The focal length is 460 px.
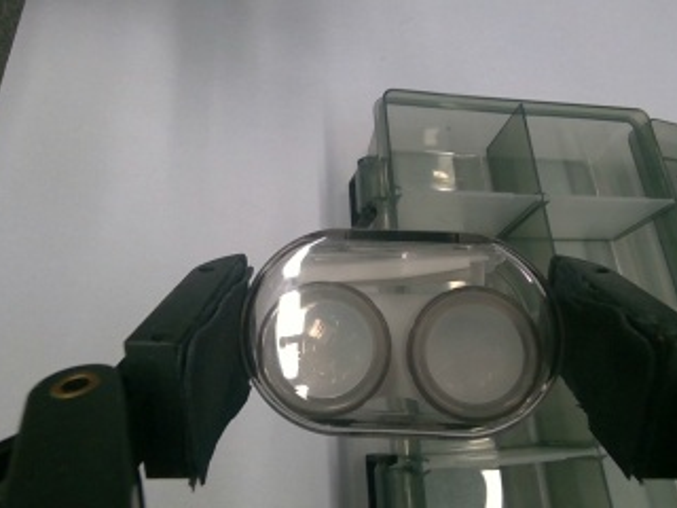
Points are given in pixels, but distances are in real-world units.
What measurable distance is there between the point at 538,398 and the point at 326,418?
0.034 metres

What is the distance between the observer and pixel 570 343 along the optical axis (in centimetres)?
8.0

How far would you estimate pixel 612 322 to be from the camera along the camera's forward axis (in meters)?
0.070

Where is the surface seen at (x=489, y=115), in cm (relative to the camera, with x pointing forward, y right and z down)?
(20.5, 6.8, -6.3)

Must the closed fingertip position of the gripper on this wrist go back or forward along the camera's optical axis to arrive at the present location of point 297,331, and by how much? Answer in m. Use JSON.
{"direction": "back", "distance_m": 0.035}

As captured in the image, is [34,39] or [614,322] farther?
[34,39]

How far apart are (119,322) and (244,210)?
0.069 metres

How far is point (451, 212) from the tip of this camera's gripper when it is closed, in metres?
0.089

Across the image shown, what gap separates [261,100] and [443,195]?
0.362 feet

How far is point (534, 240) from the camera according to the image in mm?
190

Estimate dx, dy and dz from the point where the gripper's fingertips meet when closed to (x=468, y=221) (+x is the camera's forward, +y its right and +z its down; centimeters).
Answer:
(8.6, 4.3, -2.1)

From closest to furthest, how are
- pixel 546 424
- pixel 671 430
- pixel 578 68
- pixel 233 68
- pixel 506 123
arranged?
pixel 671 430, pixel 546 424, pixel 506 123, pixel 233 68, pixel 578 68

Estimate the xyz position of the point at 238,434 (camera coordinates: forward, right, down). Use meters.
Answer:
(0.177, -0.038, 0.069)

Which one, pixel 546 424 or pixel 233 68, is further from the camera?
pixel 233 68

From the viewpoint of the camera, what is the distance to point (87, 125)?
21.4 cm

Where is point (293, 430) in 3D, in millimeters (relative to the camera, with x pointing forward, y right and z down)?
(180, -18, 69)

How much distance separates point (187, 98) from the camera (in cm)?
22.7

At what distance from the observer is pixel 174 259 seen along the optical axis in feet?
0.649

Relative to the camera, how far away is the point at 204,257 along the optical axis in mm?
200

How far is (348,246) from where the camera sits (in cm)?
8.4

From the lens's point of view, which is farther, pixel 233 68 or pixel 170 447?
pixel 233 68

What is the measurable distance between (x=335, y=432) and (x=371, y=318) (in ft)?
0.065

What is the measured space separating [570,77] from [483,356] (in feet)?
0.847

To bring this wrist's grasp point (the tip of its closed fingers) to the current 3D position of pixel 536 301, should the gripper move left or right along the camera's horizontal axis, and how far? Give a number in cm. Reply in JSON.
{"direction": "right", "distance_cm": 2.1}

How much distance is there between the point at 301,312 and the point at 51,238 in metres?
0.162

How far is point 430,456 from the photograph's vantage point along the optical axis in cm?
14.7

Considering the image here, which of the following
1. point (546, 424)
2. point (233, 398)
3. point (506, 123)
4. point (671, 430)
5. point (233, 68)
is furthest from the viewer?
point (233, 68)
